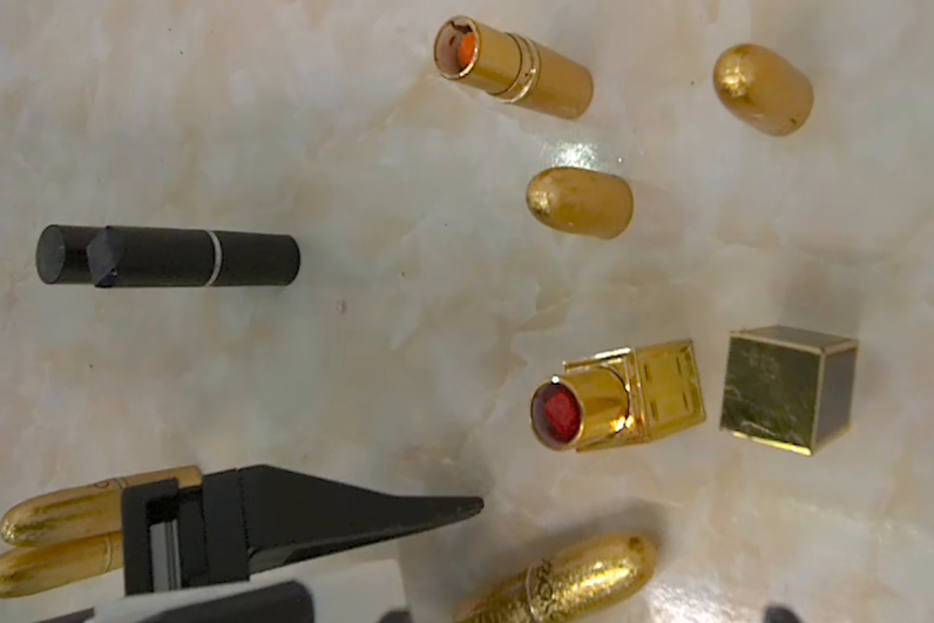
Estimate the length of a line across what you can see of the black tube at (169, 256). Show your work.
Physical size ≈ 7.4 cm
Endpoints: (87, 257), (299, 255)
Size in the image = √((299 - 87)² + (257 - 255)²) = 212 px
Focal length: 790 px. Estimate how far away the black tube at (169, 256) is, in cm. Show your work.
Depth = focal length × physical size / size in the image = 790 × 7.4 / 212 = 27.6 cm
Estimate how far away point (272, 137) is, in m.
0.337
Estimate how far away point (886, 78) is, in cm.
20.9
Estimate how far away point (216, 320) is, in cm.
35.0
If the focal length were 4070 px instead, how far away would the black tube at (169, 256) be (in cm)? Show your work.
Depth = focal length × physical size / size in the image = 4070 × 7.4 / 212 = 142.1 cm
